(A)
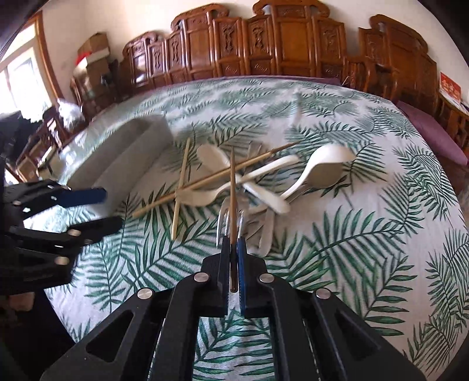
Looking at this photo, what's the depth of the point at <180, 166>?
around 0.258 m
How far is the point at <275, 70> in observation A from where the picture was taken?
around 0.963 m
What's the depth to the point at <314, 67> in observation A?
around 0.852 m
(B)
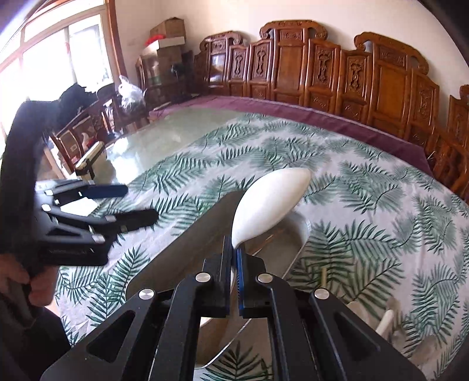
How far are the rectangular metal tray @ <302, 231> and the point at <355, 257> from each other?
around 0.100 m
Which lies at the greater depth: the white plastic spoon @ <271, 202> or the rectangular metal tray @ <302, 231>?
the rectangular metal tray
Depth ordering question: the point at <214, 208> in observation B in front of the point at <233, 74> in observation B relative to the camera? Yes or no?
yes
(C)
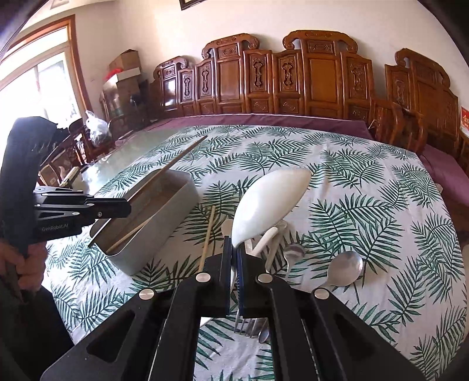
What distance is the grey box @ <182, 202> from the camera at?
around 0.298 m
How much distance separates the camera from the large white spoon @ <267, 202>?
around 0.107 m
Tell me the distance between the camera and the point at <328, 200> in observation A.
around 0.180 m
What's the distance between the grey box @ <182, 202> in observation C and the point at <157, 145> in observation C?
around 0.480 m
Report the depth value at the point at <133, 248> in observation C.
around 0.218 m
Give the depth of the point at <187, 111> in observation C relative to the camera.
around 1.518 m
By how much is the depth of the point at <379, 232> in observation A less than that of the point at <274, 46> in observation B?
0.798 m
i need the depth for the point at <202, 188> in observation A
around 0.220 m
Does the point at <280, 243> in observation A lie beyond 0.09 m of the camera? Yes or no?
yes
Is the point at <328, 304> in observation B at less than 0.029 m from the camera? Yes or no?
no
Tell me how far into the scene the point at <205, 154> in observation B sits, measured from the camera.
around 0.438 m
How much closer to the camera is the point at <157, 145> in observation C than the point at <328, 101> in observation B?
0.245 m
